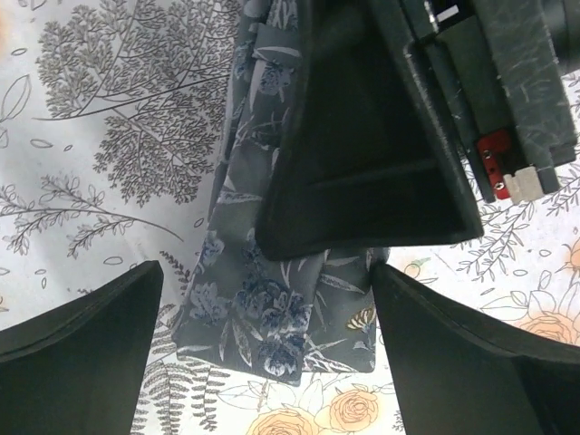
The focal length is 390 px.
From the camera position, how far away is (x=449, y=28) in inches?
3.34

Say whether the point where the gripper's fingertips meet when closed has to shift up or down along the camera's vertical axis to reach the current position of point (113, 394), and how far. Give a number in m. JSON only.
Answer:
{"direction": "down", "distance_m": 0.027}

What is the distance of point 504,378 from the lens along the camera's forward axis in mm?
68

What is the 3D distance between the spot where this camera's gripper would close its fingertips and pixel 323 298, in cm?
2.3

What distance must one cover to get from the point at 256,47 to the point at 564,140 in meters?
0.11

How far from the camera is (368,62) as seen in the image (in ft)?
0.32

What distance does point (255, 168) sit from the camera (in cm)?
15.1

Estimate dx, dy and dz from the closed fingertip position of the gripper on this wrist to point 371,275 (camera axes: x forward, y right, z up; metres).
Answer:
(0.004, 0.040, -0.002)

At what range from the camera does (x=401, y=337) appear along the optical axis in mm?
119

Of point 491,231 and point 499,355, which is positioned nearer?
point 499,355

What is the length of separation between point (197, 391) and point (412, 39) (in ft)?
0.60

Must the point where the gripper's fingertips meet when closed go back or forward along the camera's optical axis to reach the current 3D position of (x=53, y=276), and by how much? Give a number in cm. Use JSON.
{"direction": "forward", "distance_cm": 2.6}

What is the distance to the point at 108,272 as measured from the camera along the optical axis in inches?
6.97

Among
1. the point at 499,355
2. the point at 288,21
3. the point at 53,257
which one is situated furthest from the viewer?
the point at 53,257

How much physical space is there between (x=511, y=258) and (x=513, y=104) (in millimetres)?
139

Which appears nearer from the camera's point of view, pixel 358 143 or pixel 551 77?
pixel 551 77

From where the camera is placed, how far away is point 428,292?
0.11 m

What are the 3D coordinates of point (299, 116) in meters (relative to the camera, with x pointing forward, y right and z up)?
(0.112, 0.003, 0.029)

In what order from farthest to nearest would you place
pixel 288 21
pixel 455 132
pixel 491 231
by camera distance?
1. pixel 491 231
2. pixel 288 21
3. pixel 455 132

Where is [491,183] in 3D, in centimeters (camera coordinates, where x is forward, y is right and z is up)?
(10.0, 5.1, 0.9)

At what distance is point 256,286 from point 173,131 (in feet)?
0.25

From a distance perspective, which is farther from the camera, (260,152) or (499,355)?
(260,152)

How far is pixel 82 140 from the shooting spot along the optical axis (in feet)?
0.54

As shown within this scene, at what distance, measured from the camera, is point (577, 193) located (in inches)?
7.72

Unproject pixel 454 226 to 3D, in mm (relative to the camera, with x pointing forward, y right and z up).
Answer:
(104, 43, -2)

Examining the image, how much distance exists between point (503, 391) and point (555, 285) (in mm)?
170
